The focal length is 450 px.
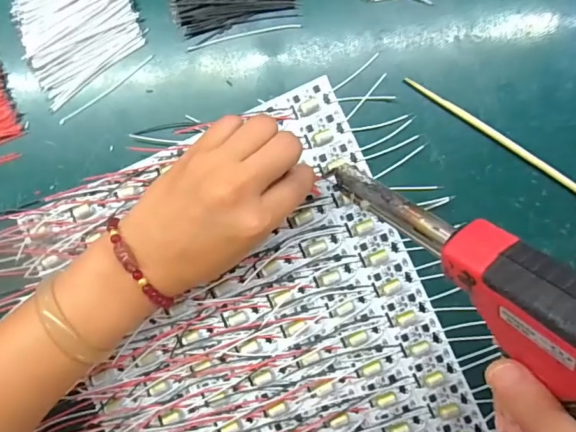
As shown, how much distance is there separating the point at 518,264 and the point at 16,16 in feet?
1.147

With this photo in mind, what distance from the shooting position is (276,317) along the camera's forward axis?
31.5 centimetres

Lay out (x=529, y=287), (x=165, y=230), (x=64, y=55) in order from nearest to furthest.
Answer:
1. (x=529, y=287)
2. (x=165, y=230)
3. (x=64, y=55)

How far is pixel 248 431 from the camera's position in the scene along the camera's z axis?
314 millimetres

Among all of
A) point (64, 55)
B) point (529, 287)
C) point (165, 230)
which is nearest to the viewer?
point (529, 287)

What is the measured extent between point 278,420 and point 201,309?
9.3 cm

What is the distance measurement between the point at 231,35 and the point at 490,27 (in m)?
0.177

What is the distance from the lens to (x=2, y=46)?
0.307m

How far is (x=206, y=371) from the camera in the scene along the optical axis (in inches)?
12.30

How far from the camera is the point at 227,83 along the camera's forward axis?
313 millimetres

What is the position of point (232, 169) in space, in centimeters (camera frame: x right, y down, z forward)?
(-3.1, -2.5, 24.0)

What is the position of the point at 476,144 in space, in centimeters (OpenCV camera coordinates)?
(12.7, -4.9, 31.7)

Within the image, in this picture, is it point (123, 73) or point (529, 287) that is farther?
point (123, 73)

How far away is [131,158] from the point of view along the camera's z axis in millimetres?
315

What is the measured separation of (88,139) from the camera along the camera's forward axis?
31.3 centimetres

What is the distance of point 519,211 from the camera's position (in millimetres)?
319

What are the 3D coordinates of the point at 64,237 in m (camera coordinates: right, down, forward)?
(-0.159, 0.015, 0.306)

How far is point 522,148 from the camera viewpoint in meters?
0.318

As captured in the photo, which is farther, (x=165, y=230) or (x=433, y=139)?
(x=433, y=139)

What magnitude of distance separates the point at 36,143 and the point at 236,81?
0.152m

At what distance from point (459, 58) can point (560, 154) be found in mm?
94

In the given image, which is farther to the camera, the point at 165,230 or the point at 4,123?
the point at 4,123

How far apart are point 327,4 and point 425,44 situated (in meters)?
0.072
